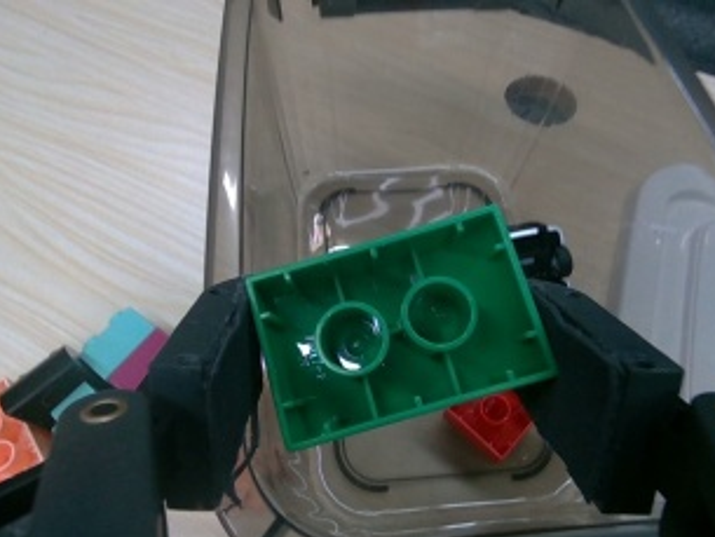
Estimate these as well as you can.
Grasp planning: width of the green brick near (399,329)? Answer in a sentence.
My estimate is 2.9 cm.
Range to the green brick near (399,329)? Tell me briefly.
8.5 cm from the camera.
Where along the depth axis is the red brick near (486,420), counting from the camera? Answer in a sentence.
It's about 22.5 cm away.
